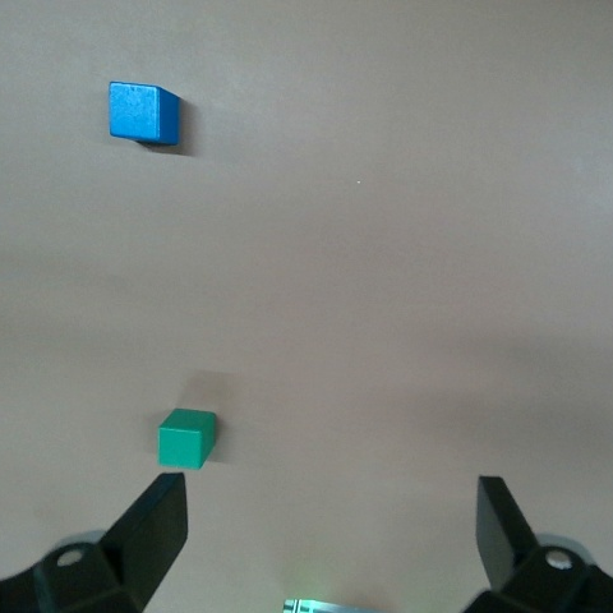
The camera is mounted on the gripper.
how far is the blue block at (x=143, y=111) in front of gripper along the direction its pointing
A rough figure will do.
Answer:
33 centimeters
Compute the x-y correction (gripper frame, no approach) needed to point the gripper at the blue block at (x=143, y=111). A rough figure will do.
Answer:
left: 20 centimeters; up: 21 centimeters
